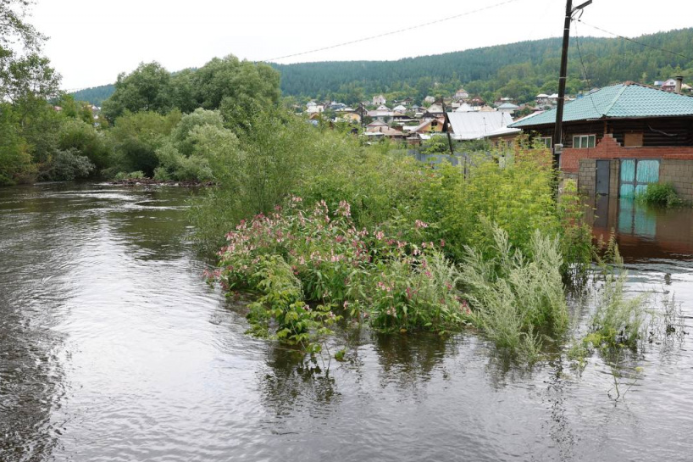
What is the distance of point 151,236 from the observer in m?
16.0

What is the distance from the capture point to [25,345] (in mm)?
7131

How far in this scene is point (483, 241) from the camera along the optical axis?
9087 mm

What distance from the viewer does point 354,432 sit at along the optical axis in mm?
4765

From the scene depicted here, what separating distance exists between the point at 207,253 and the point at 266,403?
820cm

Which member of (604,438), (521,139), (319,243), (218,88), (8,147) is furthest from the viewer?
(218,88)

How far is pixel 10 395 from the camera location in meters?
5.63

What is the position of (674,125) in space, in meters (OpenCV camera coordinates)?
(16.59, -5.31, 28.91)

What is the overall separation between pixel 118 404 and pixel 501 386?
365 centimetres

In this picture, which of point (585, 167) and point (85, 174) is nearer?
point (585, 167)

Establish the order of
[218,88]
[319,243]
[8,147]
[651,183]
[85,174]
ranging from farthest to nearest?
1. [218,88]
2. [85,174]
3. [8,147]
4. [651,183]
5. [319,243]

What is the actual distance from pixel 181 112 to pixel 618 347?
57618 mm

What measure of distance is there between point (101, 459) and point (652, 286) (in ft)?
29.2

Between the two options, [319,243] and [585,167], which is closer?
[319,243]

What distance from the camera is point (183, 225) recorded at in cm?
1845

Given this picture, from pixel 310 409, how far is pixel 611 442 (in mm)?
2502

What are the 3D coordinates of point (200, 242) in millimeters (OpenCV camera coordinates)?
(-3614, 271, 14354)

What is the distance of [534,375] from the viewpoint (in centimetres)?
591

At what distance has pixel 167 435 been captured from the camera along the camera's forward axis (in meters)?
4.80

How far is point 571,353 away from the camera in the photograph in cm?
625

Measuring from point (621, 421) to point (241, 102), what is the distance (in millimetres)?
52171

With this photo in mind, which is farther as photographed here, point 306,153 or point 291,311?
point 306,153

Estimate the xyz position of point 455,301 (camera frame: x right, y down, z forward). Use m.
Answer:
(1.38, 0.89, 7.32)
